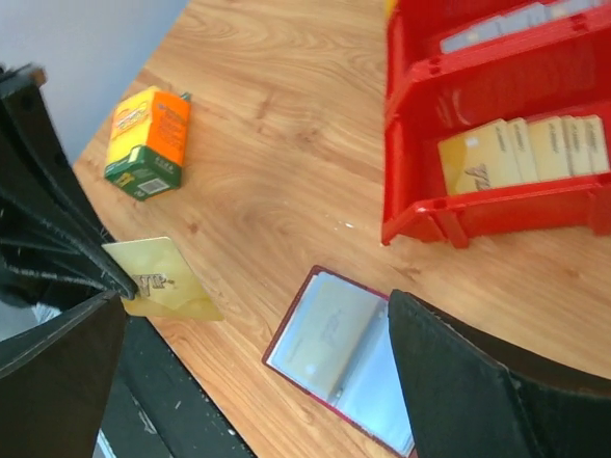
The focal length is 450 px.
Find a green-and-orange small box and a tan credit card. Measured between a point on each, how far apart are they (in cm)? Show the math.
Green-and-orange small box: at (151, 119), depth: about 55.0 cm
Tan credit card: at (546, 130), depth: about 33.8 cm
Offset across the image: about 35.7 cm
Depth offset = 55.0 - 33.8 = 21.2 cm
Distance = sqrt(offset across the image^2 + depth offset^2) = sqrt(35.7^2 + 21.2^2) = 41.5 cm
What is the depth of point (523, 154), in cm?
34.2
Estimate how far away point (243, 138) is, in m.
0.541
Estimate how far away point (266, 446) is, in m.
0.381
